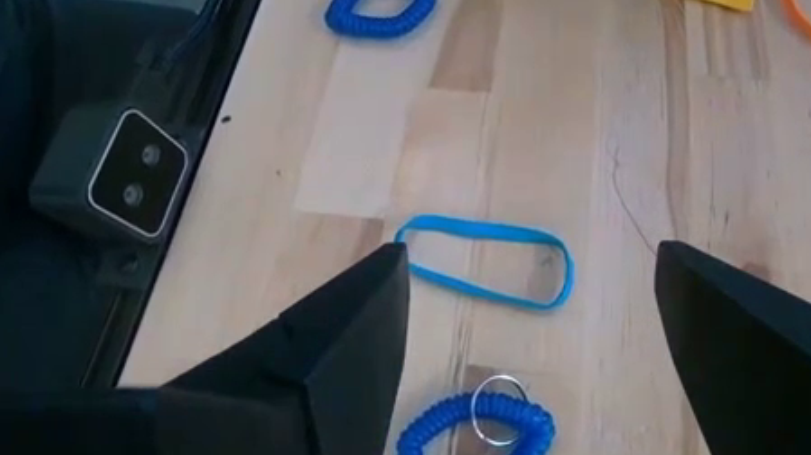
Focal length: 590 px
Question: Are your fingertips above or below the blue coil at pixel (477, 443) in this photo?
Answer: above

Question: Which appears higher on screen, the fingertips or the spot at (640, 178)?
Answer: the spot at (640, 178)

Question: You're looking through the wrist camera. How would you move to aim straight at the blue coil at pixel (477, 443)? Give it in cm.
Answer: 1.5 cm to the left / 11.7 cm down

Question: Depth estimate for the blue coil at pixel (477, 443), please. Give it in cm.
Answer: about 21.6 cm

